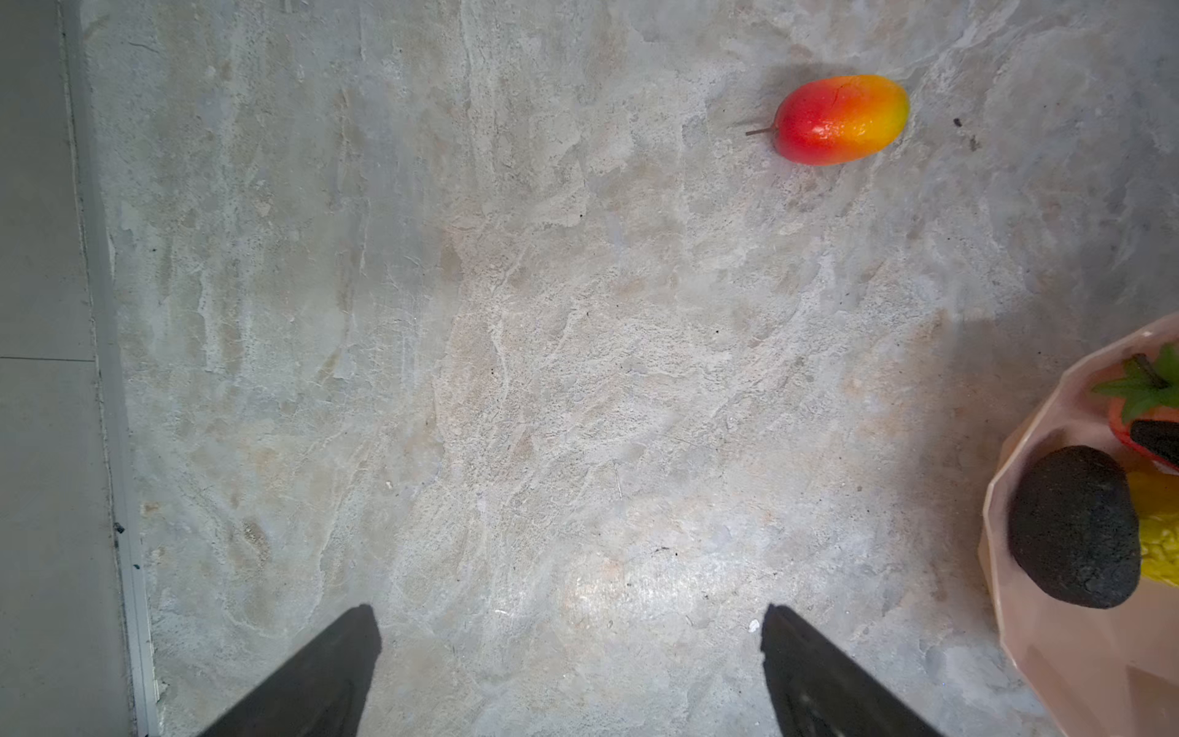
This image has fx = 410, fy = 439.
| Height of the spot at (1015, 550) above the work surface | 2 cm |
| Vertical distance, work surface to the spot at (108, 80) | 0 cm |
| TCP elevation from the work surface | 18 cm |
